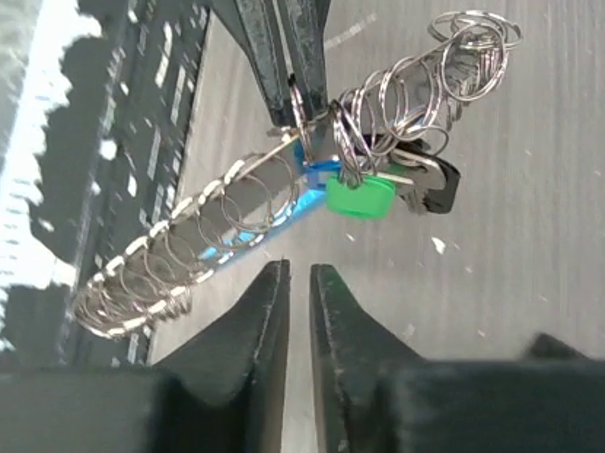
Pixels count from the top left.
Measured from the camera, point [459, 290] is 40.5 centimeters away.
Measured from the camera, point [359, 245] is 41.0 centimeters away.
Measured from the camera, point [180, 248] is 16.7 centimeters away.
Measured from the camera, point [510, 95] is 42.6 centimeters away.
Measured from the camera, point [492, 443] is 3.2 centimeters away.
